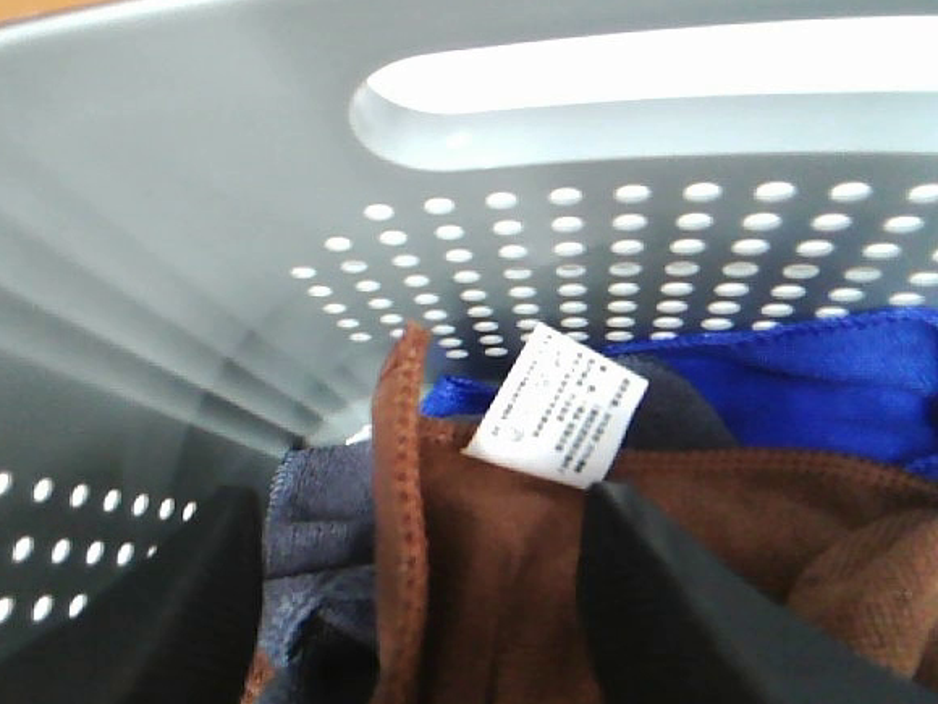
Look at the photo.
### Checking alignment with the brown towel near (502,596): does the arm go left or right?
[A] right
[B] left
A

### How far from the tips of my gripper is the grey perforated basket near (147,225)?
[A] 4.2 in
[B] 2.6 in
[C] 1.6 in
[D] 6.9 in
B

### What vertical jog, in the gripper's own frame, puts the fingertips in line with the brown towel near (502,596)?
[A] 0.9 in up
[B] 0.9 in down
B

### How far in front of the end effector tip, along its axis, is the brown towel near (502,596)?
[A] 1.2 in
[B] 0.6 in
B

